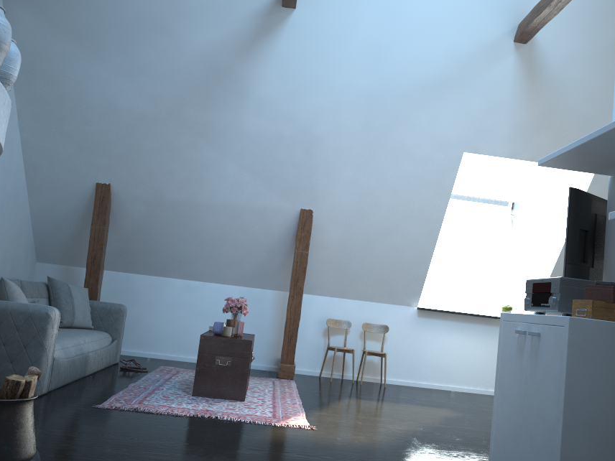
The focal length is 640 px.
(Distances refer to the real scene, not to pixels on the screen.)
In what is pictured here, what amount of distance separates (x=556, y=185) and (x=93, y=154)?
531cm

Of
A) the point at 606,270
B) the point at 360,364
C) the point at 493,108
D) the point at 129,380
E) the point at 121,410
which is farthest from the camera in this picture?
the point at 360,364

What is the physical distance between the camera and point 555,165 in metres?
3.76

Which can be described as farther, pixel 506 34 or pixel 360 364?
pixel 360 364

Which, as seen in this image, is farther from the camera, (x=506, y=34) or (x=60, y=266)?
(x=60, y=266)

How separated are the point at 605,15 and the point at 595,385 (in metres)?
4.21

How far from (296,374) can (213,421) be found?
3.38 metres

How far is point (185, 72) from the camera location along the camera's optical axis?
20.4ft

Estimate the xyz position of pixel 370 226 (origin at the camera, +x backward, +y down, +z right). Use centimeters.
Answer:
(-715, -4, 71)

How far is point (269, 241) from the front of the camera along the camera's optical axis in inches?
288

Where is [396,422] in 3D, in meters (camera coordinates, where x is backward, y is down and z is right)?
(-5.01, 1.51, 0.70)

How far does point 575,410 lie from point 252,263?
5041 mm

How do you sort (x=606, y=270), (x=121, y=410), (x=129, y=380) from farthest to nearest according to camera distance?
(x=129, y=380) > (x=121, y=410) > (x=606, y=270)

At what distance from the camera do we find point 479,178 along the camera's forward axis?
7.69 meters

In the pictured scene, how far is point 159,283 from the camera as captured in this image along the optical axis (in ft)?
25.1

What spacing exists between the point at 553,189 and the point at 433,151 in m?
2.01

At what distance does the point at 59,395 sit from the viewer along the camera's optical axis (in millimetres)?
4563

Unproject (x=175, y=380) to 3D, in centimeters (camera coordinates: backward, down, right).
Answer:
(-589, 138, -121)

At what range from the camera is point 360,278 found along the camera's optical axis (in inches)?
298

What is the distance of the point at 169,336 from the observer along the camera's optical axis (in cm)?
758

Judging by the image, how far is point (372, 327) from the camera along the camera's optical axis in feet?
25.0

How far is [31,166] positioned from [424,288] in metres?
4.77
